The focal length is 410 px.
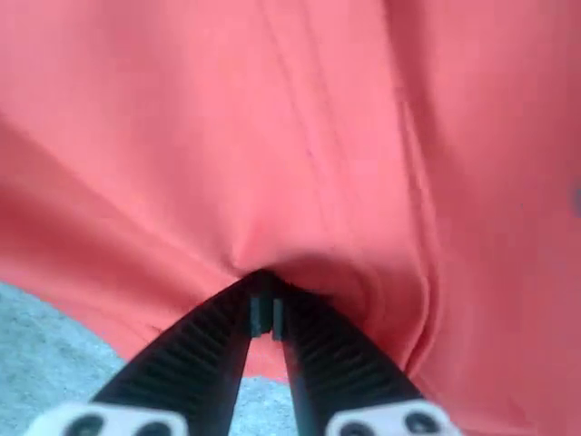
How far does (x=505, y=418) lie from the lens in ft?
0.485

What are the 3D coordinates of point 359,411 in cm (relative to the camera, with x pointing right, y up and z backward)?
(1.1, -3.6, -7.6)

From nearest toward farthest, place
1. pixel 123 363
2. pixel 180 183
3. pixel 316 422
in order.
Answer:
pixel 316 422 → pixel 180 183 → pixel 123 363

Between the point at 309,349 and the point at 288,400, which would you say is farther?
the point at 288,400

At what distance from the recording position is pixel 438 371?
0.460ft

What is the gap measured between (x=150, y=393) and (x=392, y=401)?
0.048m

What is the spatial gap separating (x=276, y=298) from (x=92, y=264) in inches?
2.31

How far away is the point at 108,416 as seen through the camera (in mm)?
71

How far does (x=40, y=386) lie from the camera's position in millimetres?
170

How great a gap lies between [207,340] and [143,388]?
1.9 centimetres

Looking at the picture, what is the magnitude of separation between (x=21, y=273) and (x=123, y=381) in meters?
0.065

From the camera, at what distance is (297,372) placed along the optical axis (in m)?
0.094

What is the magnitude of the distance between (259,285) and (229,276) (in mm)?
15

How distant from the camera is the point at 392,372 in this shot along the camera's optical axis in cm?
9.0

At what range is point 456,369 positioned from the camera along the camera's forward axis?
0.458ft

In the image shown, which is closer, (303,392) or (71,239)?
(303,392)

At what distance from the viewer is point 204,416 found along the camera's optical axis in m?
0.077

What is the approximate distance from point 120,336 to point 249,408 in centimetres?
6.0

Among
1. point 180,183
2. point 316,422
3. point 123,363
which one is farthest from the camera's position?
point 123,363

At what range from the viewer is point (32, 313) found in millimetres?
142

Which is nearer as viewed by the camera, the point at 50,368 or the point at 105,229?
the point at 105,229

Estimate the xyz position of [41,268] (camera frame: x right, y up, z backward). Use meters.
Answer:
(-0.077, -0.015, -0.123)

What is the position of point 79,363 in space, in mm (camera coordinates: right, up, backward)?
(-84, -56, -157)
